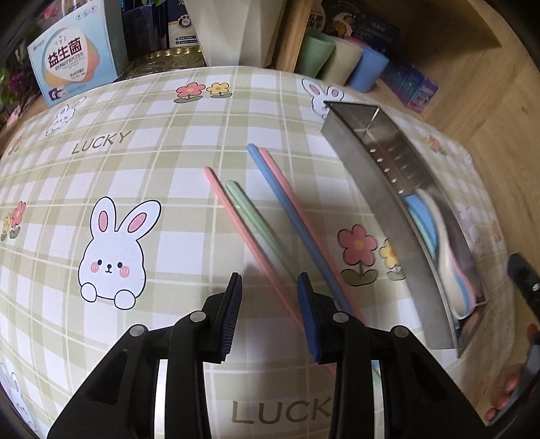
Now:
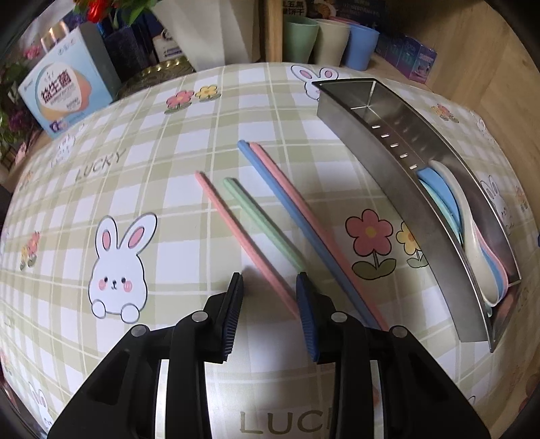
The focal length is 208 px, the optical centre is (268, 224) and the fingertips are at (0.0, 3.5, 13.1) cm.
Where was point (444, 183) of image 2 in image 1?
[426, 210]
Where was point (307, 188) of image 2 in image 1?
[306, 199]
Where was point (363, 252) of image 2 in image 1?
[351, 262]
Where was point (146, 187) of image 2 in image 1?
[151, 173]
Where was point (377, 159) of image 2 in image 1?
[371, 180]
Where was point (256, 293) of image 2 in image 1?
[255, 289]
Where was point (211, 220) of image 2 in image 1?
[217, 215]
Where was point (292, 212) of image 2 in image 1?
[293, 218]
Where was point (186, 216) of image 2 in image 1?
[192, 209]
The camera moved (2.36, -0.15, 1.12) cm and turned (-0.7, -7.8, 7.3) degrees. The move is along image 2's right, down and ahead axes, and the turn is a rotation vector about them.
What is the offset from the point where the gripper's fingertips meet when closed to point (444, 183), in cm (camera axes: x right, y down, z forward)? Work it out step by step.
Match in image 1: (426, 210)
Lens distortion: too large to triangulate
Depth by eye: about 13.6 cm
Right of the camera: about 16.1 cm
Down from the camera: about -3.8 cm
Offset = (right, down, depth) - fingertips = (16.1, -3.8, 13.6) - (0.0, 3.5, 13.1) = (16.1, -7.3, 0.5) cm
Between the fingers? no
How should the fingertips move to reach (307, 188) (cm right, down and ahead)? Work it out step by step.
Match in image 1: (306, 199)
Lens distortion: small
With the camera's turn undone = (306, 199) rotated by (0.7, 7.8, -7.3) degrees = (332, 189)
Shift in x = 332 - 307 = 25 px
Pixels from centre = 332 - 268 = 64 px
Depth = (focal length * move right - pixels from centre * move ahead) / shift = (208 * 2.36 - 64 * 1.12) / 25 = (490.88 - 71.68) / 25 = 419.2 / 25 = 16.8 cm
Right of the camera = (x - centre x) * depth / focal length = (307 - 268) * 16.8 / 208 = 3.2 cm
Down from the camera = (y - centre y) * depth / focal length = (188 - 224) * 16.8 / 208 = -2.9 cm
Offset = (right, down, depth) - fingertips = (3.2, -2.9, 16.8) - (0.0, 3.5, 13.1) = (3.2, -6.4, 3.7) cm
Between the fingers? no
